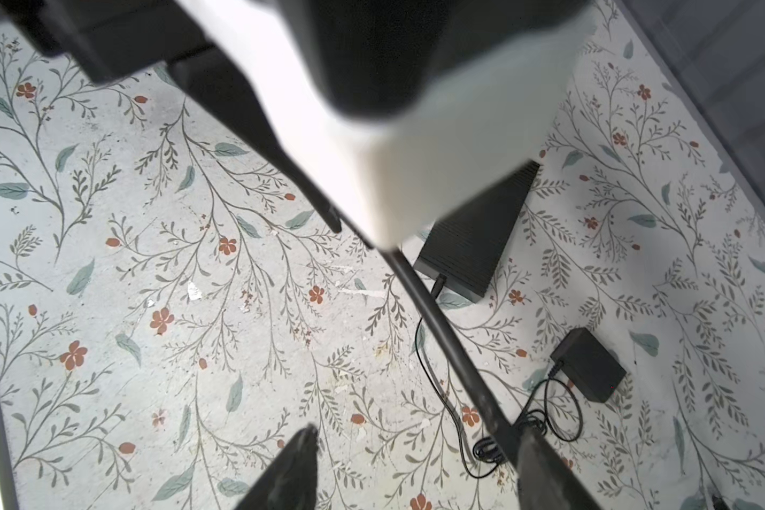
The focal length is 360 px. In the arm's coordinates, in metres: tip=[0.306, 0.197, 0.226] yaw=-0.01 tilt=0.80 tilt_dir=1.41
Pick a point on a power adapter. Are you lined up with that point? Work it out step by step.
Power adapter: at (586, 361)
Going straight down, the gripper lands at: (376, 394)
Offset right in the image ≈ 0.175 m
Offset up in the image ≈ 0.024 m
Image right, in the arm's axes = (cos(yaw), sin(yaw)) = (cos(-0.01), sin(-0.01)) = (1.000, -0.010)
Image up, in the arm's axes = (-sin(yaw), cos(yaw)) = (0.010, 1.000)
Move = offset right * image right + offset up * image up = 0.175 * (1.000, -0.010) + 0.024 * (0.010, 1.000) = (0.175, 0.022) m
Goal = tip + move = (0.306, 0.197) + (0.175, 0.022) = (0.481, 0.219) m
Length of the move = sqrt(0.175^2 + 0.022^2) = 0.176 m
Lined up (within 0.02 m)? 0.176 >= 0.02, so no
